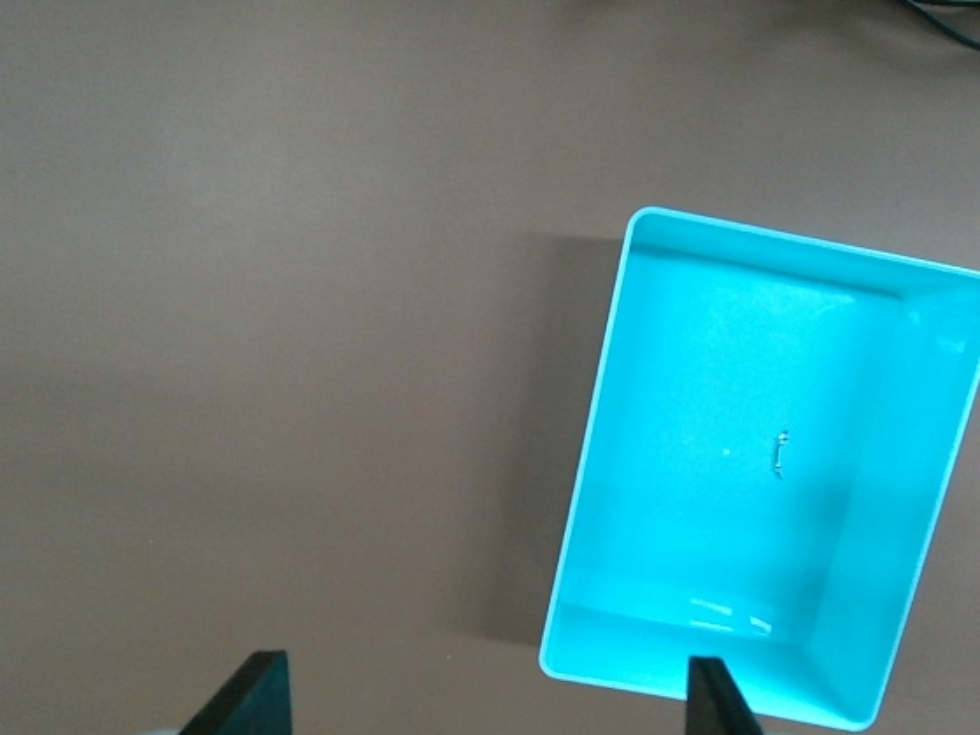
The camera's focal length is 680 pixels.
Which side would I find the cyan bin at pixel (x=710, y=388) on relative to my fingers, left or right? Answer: Right
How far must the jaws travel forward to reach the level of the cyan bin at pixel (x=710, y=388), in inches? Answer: 15.0 inches
